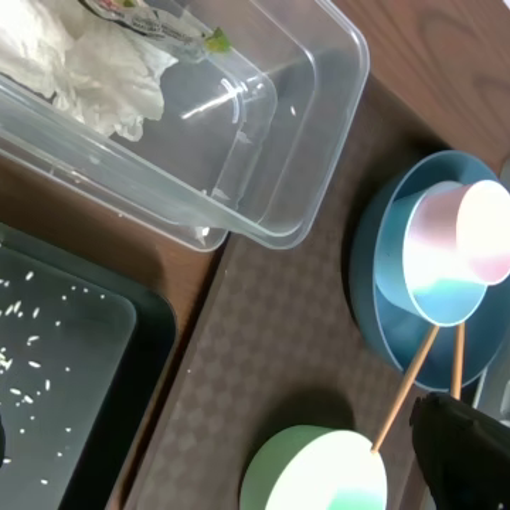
Q: If the white tissue were nudged slightly to the right from the camera's view, would the white tissue and the pink cup end up further apart or closer together?
A: closer together
Q: Which side of the pink cup, left or right in the camera view, faces away from the white tissue?
A: right
